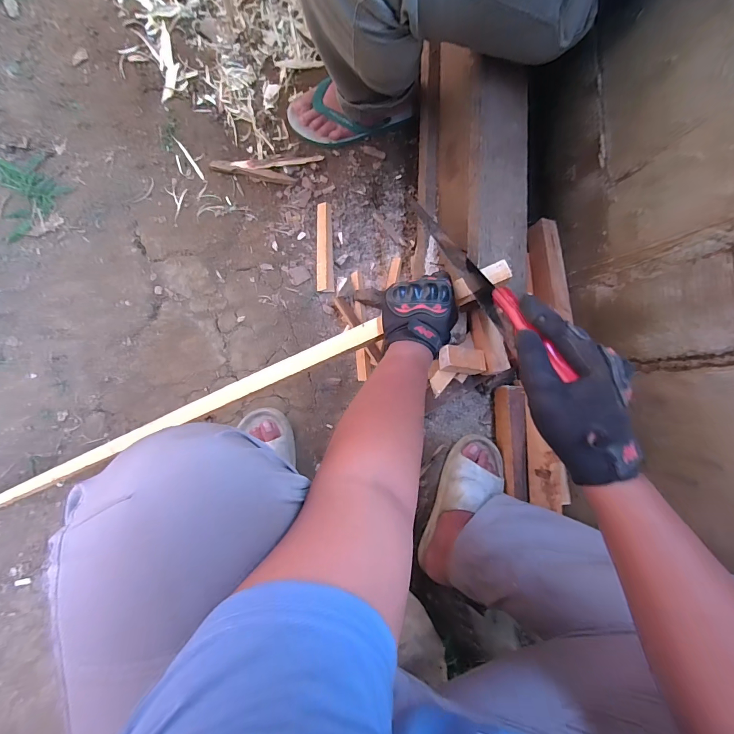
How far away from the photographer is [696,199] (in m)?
0.490

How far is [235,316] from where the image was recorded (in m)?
0.709

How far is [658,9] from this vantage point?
1.823 feet

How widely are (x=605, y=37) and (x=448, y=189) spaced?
39.0cm

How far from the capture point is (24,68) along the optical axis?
665mm

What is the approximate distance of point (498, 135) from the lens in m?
0.582

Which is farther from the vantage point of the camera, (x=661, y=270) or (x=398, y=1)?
(x=661, y=270)

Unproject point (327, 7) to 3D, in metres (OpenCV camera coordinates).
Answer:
(-0.042, -0.381, 0.382)

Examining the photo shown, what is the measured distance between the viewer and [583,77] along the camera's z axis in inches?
27.34

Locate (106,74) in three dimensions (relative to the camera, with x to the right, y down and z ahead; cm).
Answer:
(-48.9, -54.8, 67.6)

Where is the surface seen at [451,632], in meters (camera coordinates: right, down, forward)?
(0.172, 0.540, 0.733)

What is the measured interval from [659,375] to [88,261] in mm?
987

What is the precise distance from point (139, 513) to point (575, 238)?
0.805m

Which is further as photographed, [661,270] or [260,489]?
[661,270]

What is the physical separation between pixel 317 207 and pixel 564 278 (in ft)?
1.699

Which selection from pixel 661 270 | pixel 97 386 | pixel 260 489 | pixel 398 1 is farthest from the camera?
pixel 97 386

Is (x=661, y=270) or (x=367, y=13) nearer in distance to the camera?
(x=367, y=13)

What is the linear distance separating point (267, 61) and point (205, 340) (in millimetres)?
562

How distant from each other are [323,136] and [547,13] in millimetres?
409

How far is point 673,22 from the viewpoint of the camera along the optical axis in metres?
0.533

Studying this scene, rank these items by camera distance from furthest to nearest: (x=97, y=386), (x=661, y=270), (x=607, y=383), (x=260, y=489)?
(x=97, y=386) > (x=661, y=270) > (x=607, y=383) > (x=260, y=489)

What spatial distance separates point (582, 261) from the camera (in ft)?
2.254

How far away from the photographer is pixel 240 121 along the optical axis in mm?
712
